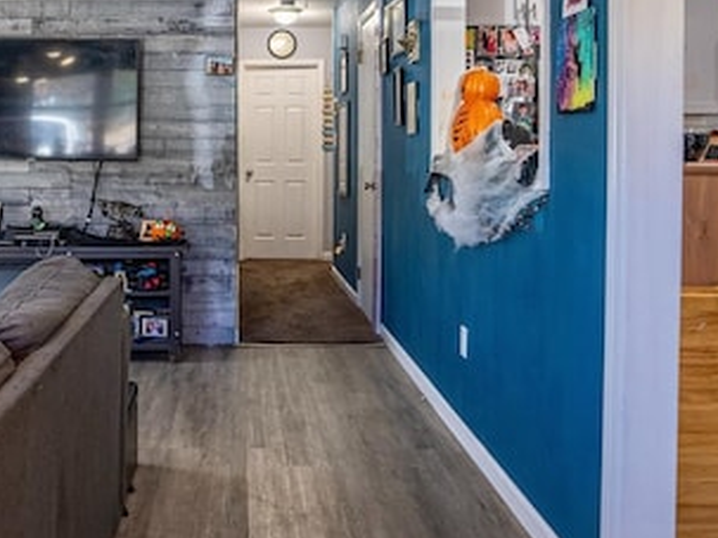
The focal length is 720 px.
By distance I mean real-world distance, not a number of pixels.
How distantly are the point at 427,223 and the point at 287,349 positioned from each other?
133 cm

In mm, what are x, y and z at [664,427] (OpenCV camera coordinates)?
(699, 361, 1960)

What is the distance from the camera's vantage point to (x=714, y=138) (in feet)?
16.0

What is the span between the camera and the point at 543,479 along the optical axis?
2398 millimetres

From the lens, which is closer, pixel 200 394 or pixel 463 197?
pixel 463 197

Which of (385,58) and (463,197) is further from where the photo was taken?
(385,58)

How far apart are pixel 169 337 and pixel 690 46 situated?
355cm

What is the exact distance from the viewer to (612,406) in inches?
77.1

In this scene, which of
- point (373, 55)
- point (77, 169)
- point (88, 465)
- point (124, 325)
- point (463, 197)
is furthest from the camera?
point (373, 55)

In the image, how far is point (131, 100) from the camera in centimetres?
407

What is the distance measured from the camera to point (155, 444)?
2.93m

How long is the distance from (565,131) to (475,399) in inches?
49.4

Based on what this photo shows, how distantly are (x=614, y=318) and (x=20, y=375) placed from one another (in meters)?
1.38

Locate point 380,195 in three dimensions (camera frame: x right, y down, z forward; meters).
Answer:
(0.11, -0.49, 4.77)

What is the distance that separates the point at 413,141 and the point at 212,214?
134 cm

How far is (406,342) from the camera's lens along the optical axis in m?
4.16

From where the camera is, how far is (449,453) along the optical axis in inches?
122

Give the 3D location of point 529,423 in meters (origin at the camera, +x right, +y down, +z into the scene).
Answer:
(0.51, 0.47, 2.49)

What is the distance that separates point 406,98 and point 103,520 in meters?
2.66

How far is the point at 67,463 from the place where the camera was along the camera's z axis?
1481mm

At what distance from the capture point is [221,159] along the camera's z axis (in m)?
4.30

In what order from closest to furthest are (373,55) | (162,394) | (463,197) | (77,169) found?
1. (463,197)
2. (162,394)
3. (77,169)
4. (373,55)
